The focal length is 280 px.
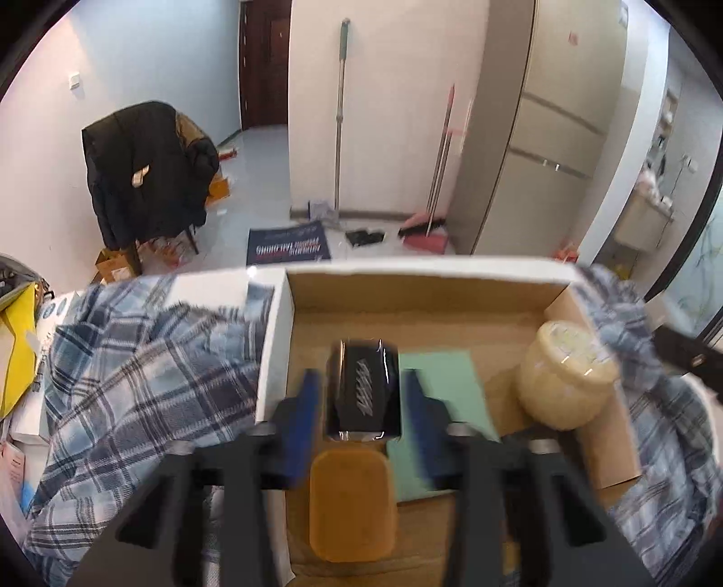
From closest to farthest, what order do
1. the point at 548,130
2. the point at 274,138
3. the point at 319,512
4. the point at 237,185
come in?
the point at 319,512, the point at 548,130, the point at 237,185, the point at 274,138

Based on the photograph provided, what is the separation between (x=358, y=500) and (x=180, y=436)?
109 millimetres

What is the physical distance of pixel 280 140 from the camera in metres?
2.786

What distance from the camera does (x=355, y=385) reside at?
0.106 meters

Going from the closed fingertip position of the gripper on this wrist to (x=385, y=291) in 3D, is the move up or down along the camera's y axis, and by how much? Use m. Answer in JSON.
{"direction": "up", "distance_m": 0.044}

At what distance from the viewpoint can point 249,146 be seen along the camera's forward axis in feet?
8.677

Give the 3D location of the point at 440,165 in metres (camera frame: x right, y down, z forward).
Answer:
(0.377, -0.662, 1.162)

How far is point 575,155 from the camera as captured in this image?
802 mm

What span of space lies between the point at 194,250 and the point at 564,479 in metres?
1.659

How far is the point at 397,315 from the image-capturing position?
0.204 meters

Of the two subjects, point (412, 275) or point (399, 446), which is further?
point (412, 275)

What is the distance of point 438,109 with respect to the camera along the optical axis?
3.646 feet

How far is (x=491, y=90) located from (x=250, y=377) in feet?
4.623

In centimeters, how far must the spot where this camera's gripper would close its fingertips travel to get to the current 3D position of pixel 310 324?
7.3

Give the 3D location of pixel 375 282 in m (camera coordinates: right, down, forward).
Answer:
(0.009, -0.015, 0.182)

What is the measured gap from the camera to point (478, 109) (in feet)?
3.397

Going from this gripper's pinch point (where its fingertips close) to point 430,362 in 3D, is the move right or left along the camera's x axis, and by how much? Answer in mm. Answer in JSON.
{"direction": "right", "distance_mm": 47}

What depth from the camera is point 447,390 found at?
0.166 meters

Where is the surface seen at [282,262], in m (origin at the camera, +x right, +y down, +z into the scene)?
(-0.389, -0.213, 1.328)

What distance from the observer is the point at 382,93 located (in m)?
1.059

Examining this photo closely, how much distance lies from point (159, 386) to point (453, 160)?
1.585 metres

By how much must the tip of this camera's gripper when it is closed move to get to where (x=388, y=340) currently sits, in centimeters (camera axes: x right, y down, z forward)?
(1.9, -1.0, 5.9)

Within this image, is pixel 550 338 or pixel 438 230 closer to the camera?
pixel 550 338

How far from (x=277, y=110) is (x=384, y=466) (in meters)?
4.215

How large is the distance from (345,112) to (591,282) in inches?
51.63

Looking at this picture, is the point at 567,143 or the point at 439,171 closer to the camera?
the point at 567,143

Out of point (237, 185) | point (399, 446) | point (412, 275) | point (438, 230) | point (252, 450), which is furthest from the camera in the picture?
point (237, 185)
